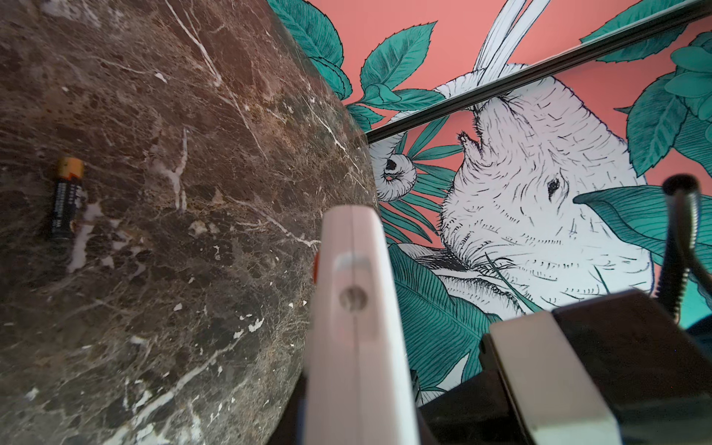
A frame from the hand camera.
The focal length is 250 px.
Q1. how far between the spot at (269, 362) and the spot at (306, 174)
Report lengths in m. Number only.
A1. 0.252

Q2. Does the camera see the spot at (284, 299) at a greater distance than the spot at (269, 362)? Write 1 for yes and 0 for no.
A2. 1

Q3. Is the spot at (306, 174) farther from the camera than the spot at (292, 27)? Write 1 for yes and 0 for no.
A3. 0

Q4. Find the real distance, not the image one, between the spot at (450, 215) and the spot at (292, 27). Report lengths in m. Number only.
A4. 0.620

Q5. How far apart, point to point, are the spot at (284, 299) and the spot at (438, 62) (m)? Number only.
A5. 0.678

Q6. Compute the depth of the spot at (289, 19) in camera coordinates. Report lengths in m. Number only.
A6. 0.487

